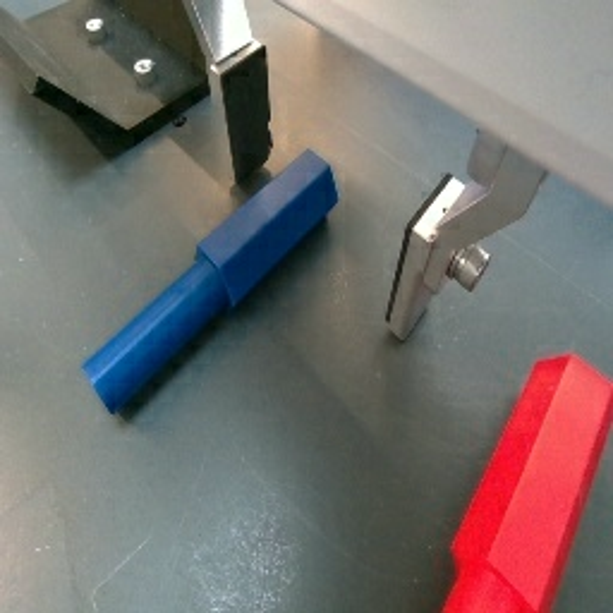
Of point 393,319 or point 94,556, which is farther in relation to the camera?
point 393,319

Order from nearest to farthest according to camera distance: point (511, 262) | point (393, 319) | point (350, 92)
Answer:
1. point (393, 319)
2. point (511, 262)
3. point (350, 92)

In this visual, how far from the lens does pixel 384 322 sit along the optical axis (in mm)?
135

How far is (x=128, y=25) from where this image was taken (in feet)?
0.72

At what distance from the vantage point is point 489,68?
0.06 m

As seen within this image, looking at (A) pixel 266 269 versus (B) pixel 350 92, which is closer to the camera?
(A) pixel 266 269

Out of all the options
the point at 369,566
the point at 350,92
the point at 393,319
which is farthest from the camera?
the point at 350,92

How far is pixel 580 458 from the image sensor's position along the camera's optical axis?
93 mm

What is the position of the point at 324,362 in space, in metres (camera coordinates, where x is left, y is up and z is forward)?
(-0.008, -0.015, 0.128)

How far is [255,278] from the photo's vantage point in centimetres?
13.0

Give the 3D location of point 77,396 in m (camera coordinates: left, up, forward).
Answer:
(0.073, -0.022, 0.122)

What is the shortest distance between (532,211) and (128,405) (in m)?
0.17

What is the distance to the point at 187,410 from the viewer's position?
12.0cm

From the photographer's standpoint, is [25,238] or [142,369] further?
[25,238]

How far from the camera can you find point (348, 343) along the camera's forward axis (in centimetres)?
13.2

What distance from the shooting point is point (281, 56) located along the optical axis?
0.22 meters

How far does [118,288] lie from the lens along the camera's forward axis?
14.2 centimetres

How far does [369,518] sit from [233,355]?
2.31 inches

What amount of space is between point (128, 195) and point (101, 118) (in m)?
0.03

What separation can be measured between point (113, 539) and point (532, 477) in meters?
0.11

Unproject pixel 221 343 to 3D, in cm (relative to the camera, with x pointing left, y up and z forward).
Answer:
(2.7, -1.0, 13.1)

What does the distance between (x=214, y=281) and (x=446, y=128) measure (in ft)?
0.45

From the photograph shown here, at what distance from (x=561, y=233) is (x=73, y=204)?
21.0 cm
